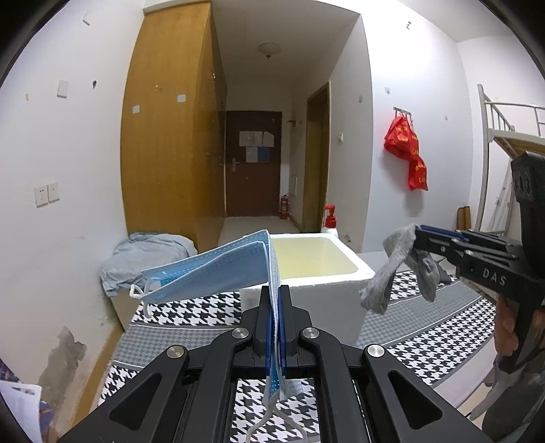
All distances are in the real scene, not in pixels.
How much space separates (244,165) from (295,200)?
1.188m

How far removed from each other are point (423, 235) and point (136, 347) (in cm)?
45.5

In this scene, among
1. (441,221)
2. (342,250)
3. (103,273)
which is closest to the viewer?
(342,250)

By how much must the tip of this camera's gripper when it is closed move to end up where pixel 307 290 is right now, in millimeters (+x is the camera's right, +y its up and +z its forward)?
(39, -26, 102)

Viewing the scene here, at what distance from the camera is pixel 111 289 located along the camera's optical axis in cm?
90.8

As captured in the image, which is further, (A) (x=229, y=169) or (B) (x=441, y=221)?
(A) (x=229, y=169)

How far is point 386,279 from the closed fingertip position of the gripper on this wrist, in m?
0.106

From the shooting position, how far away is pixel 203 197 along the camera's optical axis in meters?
1.778

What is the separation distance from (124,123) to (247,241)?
1654mm

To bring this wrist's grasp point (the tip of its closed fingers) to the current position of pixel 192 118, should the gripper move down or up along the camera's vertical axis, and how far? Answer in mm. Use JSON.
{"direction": "up", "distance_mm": 831}

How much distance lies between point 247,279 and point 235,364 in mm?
71

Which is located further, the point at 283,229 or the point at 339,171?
the point at 283,229

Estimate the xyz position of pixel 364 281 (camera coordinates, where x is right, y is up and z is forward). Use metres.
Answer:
(0.112, -0.056, 0.240)

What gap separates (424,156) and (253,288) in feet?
6.335

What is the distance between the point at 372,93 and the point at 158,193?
5.713 ft

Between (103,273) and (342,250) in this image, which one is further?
(103,273)

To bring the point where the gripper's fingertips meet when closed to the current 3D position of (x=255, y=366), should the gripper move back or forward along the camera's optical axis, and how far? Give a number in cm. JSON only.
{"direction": "back", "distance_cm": 6.6}

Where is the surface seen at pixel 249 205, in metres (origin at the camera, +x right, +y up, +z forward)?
(-0.475, 0.607, 4.004)

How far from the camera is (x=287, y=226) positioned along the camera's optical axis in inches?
140.02

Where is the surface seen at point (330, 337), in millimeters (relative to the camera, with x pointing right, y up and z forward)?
(22, -40, 74)

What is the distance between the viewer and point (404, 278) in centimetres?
52.9

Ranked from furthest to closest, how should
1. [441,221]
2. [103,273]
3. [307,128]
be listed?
[307,128] → [441,221] → [103,273]

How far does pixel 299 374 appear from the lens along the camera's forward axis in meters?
0.065

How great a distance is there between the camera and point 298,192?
10.858 ft

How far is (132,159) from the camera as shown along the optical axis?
3.880 feet

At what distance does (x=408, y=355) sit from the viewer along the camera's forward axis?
0.906ft

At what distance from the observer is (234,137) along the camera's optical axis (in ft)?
11.545
